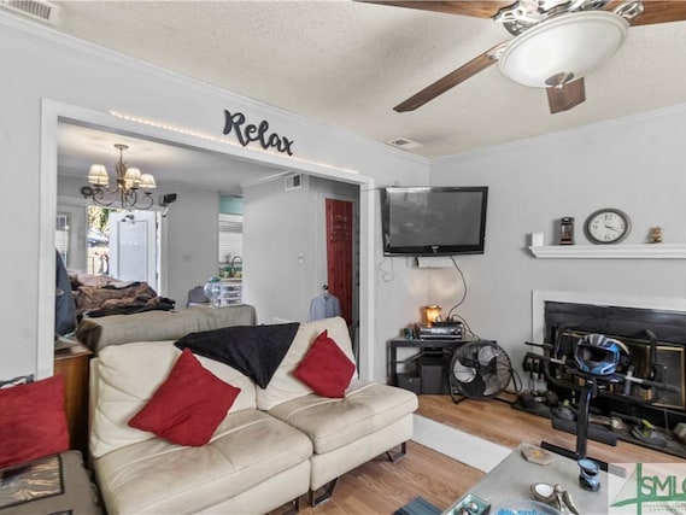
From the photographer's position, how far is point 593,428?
2.79 metres

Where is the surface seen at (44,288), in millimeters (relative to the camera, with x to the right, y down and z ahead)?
(-1488, 156, 1831)

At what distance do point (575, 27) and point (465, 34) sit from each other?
86cm

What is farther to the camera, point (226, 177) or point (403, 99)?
point (226, 177)

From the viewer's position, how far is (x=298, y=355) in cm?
256

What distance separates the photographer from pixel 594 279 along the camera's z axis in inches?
125

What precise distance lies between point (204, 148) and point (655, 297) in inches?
140

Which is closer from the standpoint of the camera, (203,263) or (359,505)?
(359,505)

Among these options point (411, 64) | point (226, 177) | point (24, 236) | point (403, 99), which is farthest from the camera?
point (226, 177)

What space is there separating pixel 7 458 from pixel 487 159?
4.22 metres

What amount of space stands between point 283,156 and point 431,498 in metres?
2.48

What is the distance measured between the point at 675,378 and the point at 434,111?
109 inches

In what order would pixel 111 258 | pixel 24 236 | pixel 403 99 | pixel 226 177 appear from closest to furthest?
1. pixel 24 236
2. pixel 403 99
3. pixel 226 177
4. pixel 111 258

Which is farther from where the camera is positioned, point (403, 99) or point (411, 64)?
point (403, 99)

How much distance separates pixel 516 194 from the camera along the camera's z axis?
12.1ft

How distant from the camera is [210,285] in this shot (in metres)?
5.99

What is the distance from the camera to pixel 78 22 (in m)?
1.82

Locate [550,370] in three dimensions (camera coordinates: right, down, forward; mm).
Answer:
(1901, 1038, 3330)

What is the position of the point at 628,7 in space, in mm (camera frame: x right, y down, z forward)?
(943, -824, 1197)

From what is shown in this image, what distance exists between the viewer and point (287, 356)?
8.22 feet

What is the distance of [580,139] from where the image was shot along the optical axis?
325cm

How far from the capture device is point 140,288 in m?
4.17

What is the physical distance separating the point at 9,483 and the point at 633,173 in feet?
14.0
